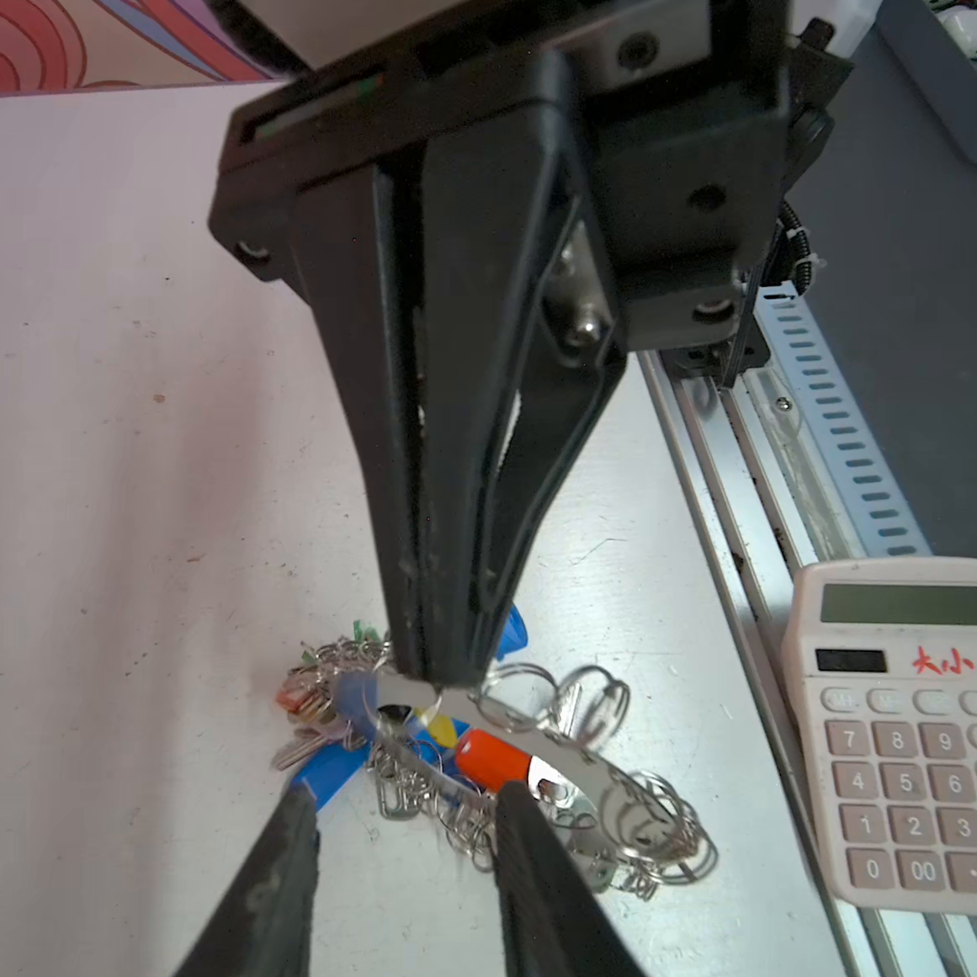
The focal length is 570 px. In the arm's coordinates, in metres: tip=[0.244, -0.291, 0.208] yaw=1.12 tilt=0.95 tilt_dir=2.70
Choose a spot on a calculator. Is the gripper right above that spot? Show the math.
Calculator: pixel (950, 801)
Where the gripper would land: (406, 817)
Error right in the image ≈ 0.248 m
Error up in the image ≈ 0.004 m
Image right, in the arm's axes = (cos(yaw), sin(yaw)) = (cos(1.12), sin(1.12)) = (0.436, 0.900)
Image up, in the arm's axes = (-sin(yaw), cos(yaw)) = (-0.900, 0.436)
Move = error right × image right + error up × image up = 0.248 × (0.436, 0.900) + 0.004 × (-0.900, 0.436) = (0.105, 0.225) m
Goal = tip + move = (0.244, -0.291) + (0.105, 0.225) = (0.349, -0.066) m
Distance to move = √(0.105² + 0.225²) = 0.248 m
Lined up (within 0.02 m)? 0.248 ≥ 0.02, so no
